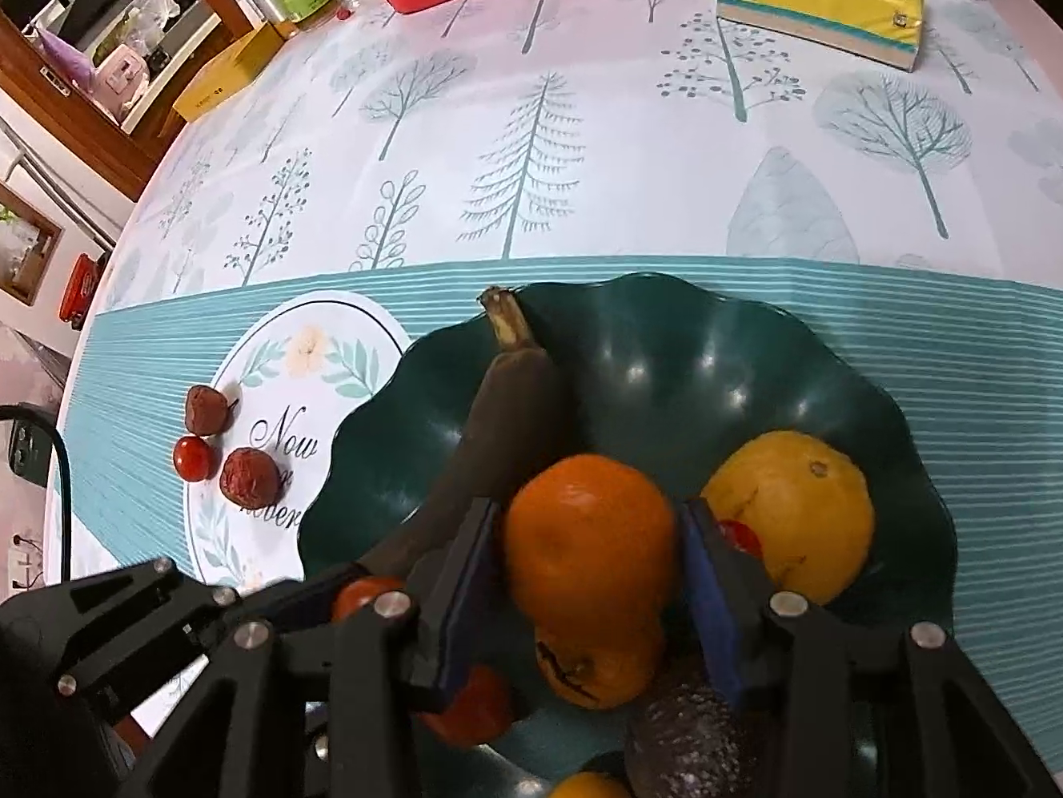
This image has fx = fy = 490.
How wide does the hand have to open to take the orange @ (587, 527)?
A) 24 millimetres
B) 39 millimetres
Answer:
B)
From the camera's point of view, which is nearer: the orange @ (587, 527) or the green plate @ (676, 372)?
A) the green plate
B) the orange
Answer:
B)
